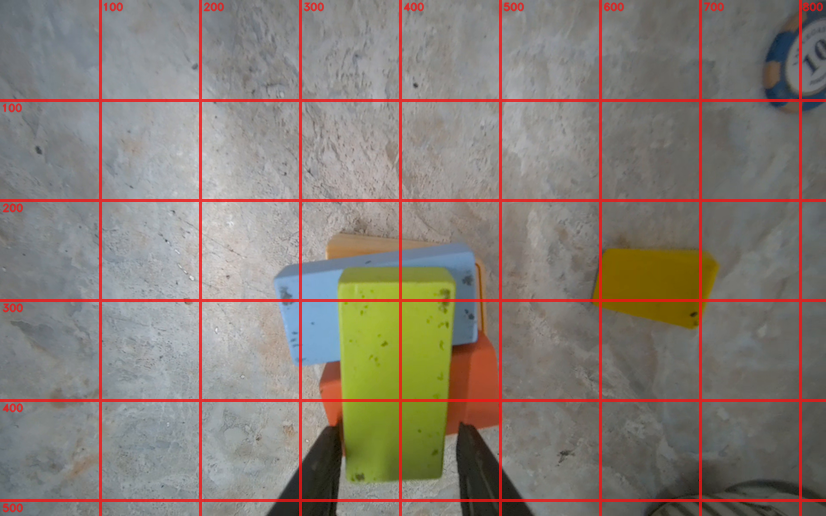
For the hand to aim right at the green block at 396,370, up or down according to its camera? up
